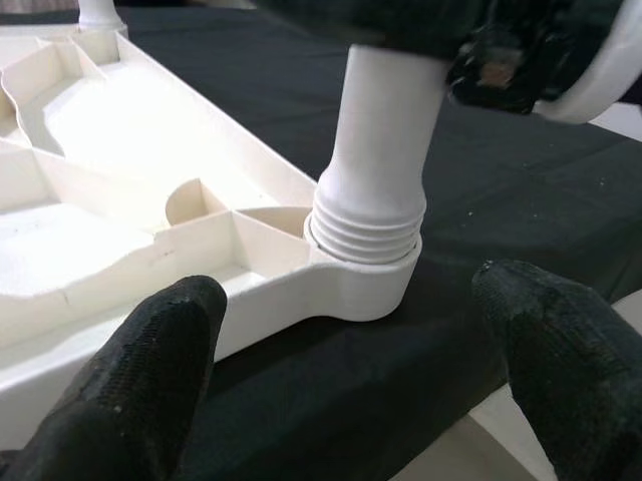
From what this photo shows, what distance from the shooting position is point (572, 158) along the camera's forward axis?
390 mm

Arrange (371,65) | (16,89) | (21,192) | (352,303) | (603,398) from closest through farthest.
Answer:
(603,398) < (371,65) < (352,303) < (21,192) < (16,89)

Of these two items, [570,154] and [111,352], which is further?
[570,154]

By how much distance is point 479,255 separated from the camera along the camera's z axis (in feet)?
0.823

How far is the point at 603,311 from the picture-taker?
0.071 m

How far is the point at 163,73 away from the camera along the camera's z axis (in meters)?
0.393

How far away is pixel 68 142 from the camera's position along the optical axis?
0.295 metres

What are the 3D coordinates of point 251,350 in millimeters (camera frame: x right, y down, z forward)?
(-32, 49, 180)

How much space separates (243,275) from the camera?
0.209 meters

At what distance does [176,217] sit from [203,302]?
0.147 m

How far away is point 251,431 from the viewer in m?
0.153

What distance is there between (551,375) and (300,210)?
0.149 metres

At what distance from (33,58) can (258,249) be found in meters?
0.325

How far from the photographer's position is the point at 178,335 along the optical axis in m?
0.076

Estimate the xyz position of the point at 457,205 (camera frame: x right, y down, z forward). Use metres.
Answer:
(0.098, -0.025, 0.297)

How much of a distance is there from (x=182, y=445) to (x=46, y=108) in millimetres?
364

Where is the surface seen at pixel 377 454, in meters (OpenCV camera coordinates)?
(0.022, 0.088, 0.167)

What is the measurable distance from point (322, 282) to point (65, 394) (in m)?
0.123

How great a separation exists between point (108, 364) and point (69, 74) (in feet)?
1.430

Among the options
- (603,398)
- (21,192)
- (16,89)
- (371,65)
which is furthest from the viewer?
(16,89)

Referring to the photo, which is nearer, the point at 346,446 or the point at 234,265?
the point at 346,446

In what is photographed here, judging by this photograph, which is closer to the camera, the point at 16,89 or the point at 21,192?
the point at 21,192

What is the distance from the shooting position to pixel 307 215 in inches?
8.00
